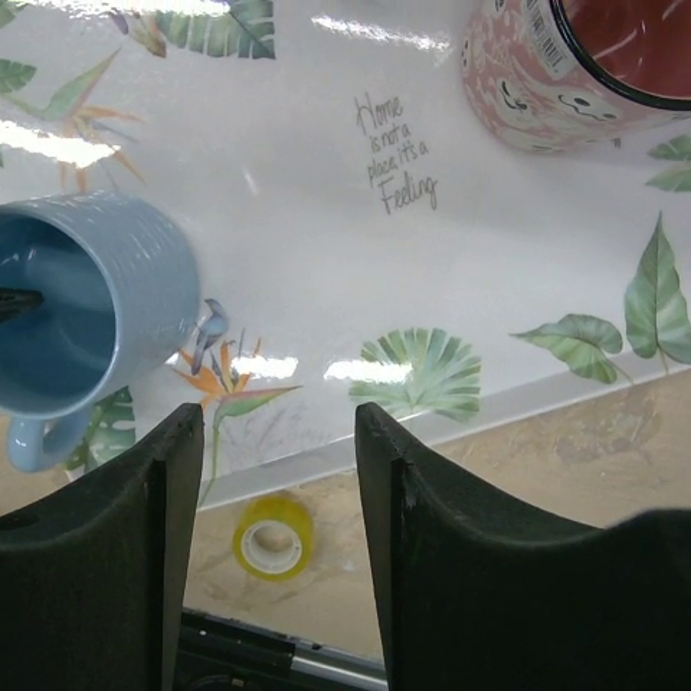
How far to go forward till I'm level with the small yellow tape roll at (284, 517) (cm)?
5.0 cm.
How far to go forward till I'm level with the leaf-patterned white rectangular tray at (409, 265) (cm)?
13.6 cm.
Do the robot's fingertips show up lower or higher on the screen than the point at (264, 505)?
Higher.
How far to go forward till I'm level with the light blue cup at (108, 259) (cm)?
9.0 cm.
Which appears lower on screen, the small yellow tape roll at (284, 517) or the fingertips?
The small yellow tape roll at (284, 517).
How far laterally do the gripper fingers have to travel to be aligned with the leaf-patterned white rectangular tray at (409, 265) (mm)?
66 mm right.
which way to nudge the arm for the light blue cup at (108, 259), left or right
Left.
